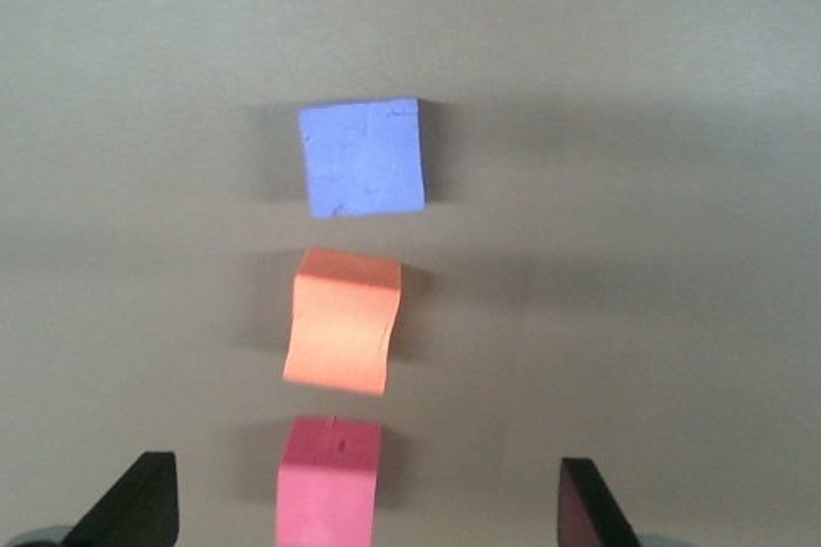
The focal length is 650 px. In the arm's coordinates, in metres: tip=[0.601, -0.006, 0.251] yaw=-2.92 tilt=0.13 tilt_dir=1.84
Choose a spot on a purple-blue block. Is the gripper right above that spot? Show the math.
Purple-blue block: pixel (362, 146)
Spot straight below the gripper: (390, 268)
Error right in the image ≈ -0.013 m
Error up in the image ≈ 0.076 m
Image right, in the arm's axes = (cos(yaw), sin(yaw)) = (cos(-2.92), sin(-2.92)) = (-0.976, -0.220)
Image up, in the arm's axes = (-sin(yaw), cos(yaw)) = (0.220, -0.976)
Move = error right × image right + error up × image up = -0.013 × (-0.976, -0.220) + 0.076 × (0.220, -0.976) = (0.029, -0.071) m
Goal = tip + move = (0.601, -0.006) + (0.029, -0.071) = (0.630, -0.077) m
Length of the move = √(0.029² + (-0.071)²) = 0.077 m
Lined up (within 0.02 m)? 0.077 ≥ 0.02, so no
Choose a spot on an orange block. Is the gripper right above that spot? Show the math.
Orange block: pixel (346, 293)
Spot straight below the gripper: (390, 268)
Error right in the image ≈ -0.024 m
Error up in the image ≈ -0.007 m
Image right, in the arm's axes = (cos(yaw), sin(yaw)) = (cos(-2.92), sin(-2.92)) = (-0.976, -0.220)
Image up, in the arm's axes = (-sin(yaw), cos(yaw)) = (0.220, -0.976)
Move = error right × image right + error up × image up = -0.024 × (-0.976, -0.220) + (-0.007) × (0.220, -0.976) = (0.022, 0.012) m
Goal = tip + move = (0.601, -0.006) + (0.022, 0.012) = (0.623, 0.006) m
Length of the move = √(0.022² + 0.012²) = 0.025 m
Lined up (within 0.02 m)? 0.025 ≥ 0.02, so no
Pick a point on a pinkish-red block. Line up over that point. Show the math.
Pinkish-red block: pixel (328, 469)
Spot straight below the gripper: (390, 268)
Error right in the image ≈ -0.040 m
Error up in the image ≈ -0.119 m
Image right, in the arm's axes = (cos(yaw), sin(yaw)) = (cos(-2.92), sin(-2.92)) = (-0.976, -0.220)
Image up, in the arm's axes = (-sin(yaw), cos(yaw)) = (0.220, -0.976)
Move = error right × image right + error up × image up = -0.040 × (-0.976, -0.220) + (-0.119) × (0.220, -0.976) = (0.013, 0.125) m
Goal = tip + move = (0.601, -0.006) + (0.013, 0.125) = (0.614, 0.119) m
Length of the move = √(0.013² + 0.125²) = 0.126 m
Lined up before moving (within 0.02 m)? 0.126 ≥ 0.02, so no
